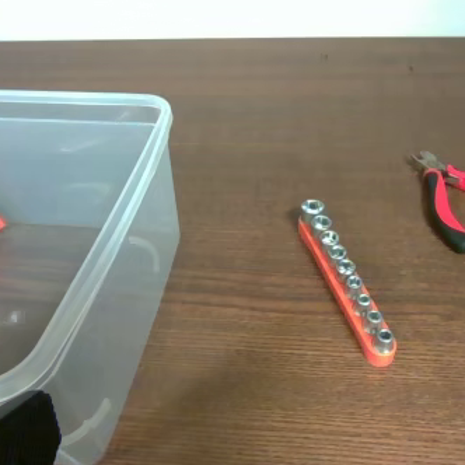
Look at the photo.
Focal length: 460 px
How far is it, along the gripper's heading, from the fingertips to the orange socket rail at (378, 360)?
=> 4.9 in
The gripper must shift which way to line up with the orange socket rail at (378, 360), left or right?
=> right
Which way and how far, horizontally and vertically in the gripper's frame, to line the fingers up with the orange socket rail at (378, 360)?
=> 2.3 in right; 3.3 in down
